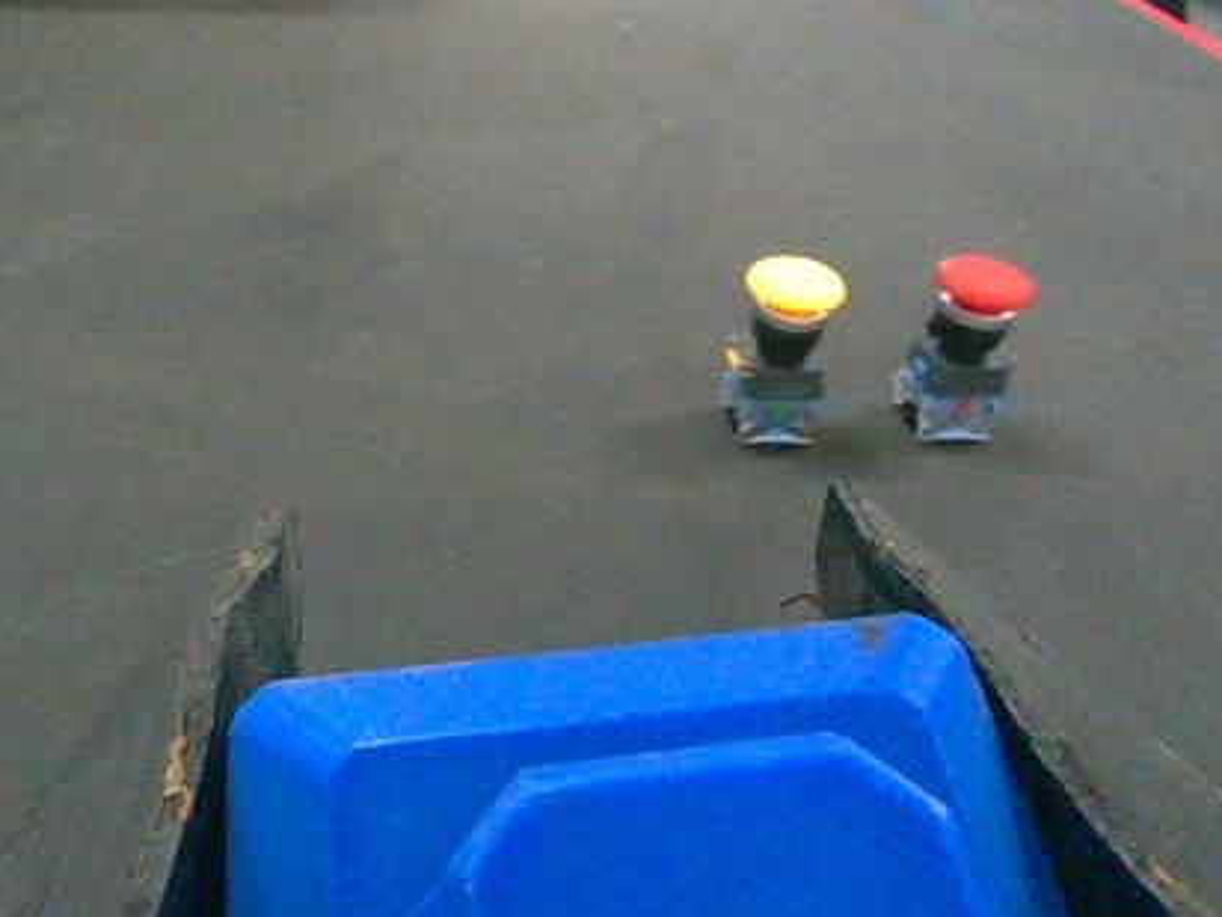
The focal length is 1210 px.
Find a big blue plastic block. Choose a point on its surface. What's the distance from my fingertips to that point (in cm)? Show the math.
Where the fingertips would meet: at (557, 563), depth: about 10.0 cm
Big blue plastic block: at (790, 853), depth: about 6.1 cm
Forward = object depth - fingertip depth = 6.1 - 10.0 = -3.9 cm
Right of the fingertips: about 0.8 cm
Down from the fingertips: about 0.6 cm
Straight-line distance = sqrt(forward^2 + right^2 + down^2) = sqrt((-3.9)^2 + 0.8^2 + 0.6^2) = 4.0 cm
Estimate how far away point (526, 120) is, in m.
0.846
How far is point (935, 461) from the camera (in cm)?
51.7
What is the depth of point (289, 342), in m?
0.589
